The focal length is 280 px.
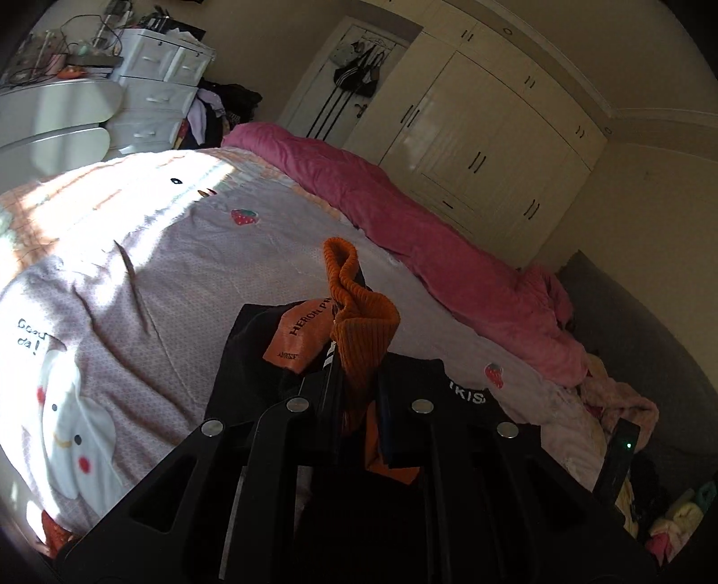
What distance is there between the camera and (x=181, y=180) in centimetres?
44.3

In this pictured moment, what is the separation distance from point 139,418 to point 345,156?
1497mm

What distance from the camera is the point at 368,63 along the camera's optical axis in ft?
8.047

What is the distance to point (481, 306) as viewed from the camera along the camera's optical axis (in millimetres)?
629

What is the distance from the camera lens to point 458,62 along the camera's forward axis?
1892 millimetres

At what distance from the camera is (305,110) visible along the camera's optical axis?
2841mm

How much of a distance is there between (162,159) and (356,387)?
674 mm

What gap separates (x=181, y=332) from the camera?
0.761 ft

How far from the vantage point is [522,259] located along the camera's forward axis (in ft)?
9.001

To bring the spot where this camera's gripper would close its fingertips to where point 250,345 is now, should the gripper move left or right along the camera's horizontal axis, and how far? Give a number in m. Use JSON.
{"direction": "left", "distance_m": 0.066}

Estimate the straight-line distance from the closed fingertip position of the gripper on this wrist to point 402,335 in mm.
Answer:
336

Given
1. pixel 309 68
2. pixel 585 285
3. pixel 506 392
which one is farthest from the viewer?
pixel 309 68

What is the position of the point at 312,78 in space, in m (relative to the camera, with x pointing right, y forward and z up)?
(-0.564, 2.609, 2.502)

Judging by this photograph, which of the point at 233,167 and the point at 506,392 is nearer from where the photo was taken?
the point at 506,392

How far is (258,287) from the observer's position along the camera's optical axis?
0.348m

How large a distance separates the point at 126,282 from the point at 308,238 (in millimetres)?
352

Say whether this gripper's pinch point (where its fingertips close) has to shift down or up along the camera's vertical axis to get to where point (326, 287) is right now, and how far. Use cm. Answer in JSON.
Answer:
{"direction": "up", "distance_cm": 3.4}

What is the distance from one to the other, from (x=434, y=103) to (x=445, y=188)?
87.0 centimetres

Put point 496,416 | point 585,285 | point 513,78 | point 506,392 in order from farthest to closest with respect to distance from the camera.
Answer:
point 513,78, point 585,285, point 506,392, point 496,416

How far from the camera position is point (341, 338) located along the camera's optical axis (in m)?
0.091

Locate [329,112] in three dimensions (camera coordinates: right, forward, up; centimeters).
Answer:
(-35.0, 282.5, 208.0)

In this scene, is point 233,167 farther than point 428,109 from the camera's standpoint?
No

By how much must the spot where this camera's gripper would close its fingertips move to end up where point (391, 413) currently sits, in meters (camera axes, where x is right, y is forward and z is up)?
(0.009, -0.058, -0.001)

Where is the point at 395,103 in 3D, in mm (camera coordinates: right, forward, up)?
(344, 2208, 1741)

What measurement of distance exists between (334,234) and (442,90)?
2446 mm

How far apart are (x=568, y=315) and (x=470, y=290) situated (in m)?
1.027

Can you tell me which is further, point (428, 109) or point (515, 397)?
point (428, 109)
